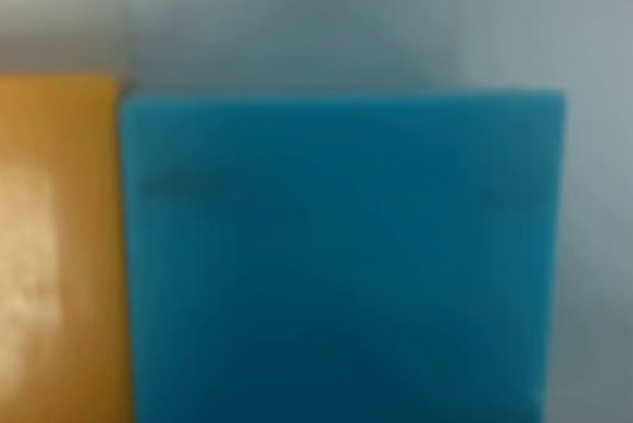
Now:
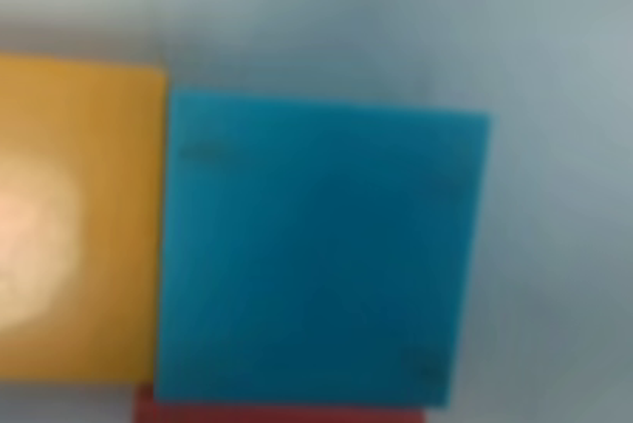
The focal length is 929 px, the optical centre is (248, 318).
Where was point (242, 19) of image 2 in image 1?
[223, 4]
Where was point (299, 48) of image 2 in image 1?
[298, 36]
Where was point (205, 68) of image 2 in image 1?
[181, 71]
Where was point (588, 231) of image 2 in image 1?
out of view
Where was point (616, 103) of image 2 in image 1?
out of view
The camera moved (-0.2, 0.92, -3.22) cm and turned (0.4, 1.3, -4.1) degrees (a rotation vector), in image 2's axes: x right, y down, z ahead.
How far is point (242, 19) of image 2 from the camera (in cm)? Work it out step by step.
In image 1: (223, 4)
Lens distortion: small
Without the rotation = (223, 4) rotated by (-0.4, -1.3, 4.1) degrees = (224, 9)
Shift in x = 224 - 242 = -18 px
Pixels from centre = 224 - 248 = -24 px
Depth = (focal length × move right - pixels from centre × move ahead) / shift = (929 × (-0.2) - (-24) × (-3.22)) / (-18) = (-185.8 - 77.28) / (-18) = -263.08 / (-18) = 14.6 cm
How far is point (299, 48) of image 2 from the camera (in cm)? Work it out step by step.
In image 1: (298, 36)
Lens distortion: small
Without the rotation = (298, 36) rotated by (-0.4, -1.3, 4.1) degrees = (297, 47)
Shift in x = 297 - 299 = -2 px, too small to triangulate
Depth ≈ 15.2 cm
